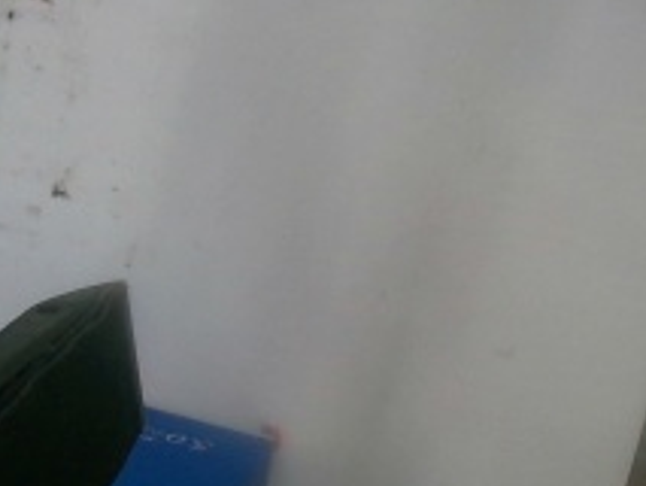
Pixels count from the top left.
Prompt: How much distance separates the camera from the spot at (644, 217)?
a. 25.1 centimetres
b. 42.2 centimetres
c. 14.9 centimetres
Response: a

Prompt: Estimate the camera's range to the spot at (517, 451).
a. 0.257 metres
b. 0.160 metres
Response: a

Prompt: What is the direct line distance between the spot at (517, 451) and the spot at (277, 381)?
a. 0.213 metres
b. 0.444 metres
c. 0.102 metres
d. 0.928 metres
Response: c

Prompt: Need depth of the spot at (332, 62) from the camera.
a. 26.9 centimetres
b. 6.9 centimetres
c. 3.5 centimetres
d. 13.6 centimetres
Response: a

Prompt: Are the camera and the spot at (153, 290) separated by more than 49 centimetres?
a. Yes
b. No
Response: b

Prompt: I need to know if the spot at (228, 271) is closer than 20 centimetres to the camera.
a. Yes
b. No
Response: b

